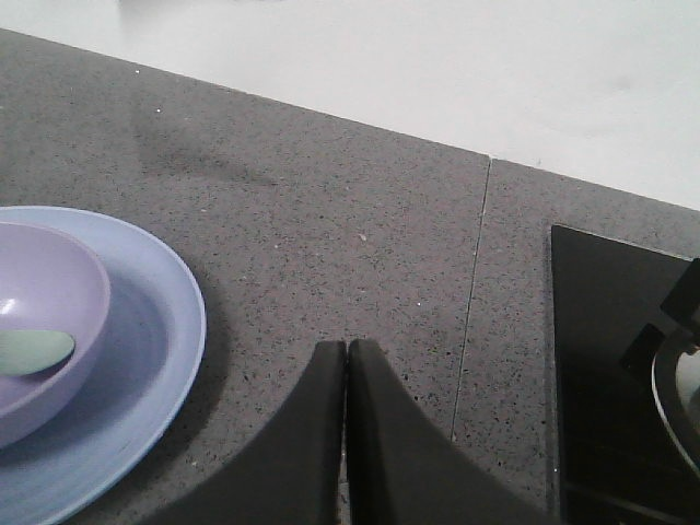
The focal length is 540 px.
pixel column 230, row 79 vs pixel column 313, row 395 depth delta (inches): 20.1
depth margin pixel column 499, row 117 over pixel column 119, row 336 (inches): 8.9
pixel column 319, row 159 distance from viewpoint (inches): 20.4
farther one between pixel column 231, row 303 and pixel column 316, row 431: pixel column 231, row 303
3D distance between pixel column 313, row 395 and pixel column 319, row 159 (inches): 17.4
